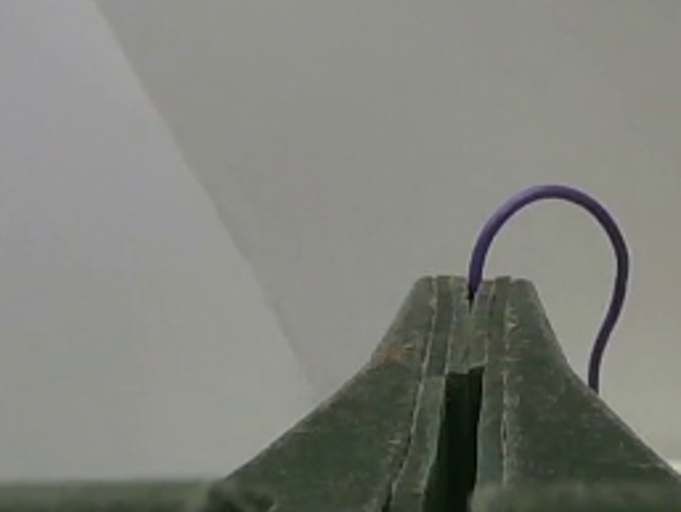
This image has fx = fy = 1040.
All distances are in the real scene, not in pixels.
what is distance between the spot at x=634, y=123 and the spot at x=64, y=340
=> I'd say 50.7 centimetres.
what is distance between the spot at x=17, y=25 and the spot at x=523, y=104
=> I'd say 42.5 centimetres.
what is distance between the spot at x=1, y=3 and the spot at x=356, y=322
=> I'd say 42.4 centimetres.
